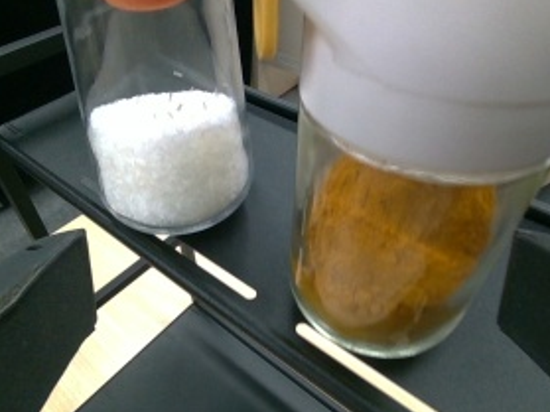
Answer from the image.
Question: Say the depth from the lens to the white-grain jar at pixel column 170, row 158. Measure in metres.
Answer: 0.163m

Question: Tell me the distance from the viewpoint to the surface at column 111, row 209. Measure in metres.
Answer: 0.187m

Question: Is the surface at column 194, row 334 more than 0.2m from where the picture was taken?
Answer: Yes

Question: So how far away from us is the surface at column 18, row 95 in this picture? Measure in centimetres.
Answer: 122.1cm

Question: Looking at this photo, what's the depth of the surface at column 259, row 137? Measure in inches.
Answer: 9.8in

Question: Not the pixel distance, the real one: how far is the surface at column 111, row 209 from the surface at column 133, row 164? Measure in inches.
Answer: 1.4in

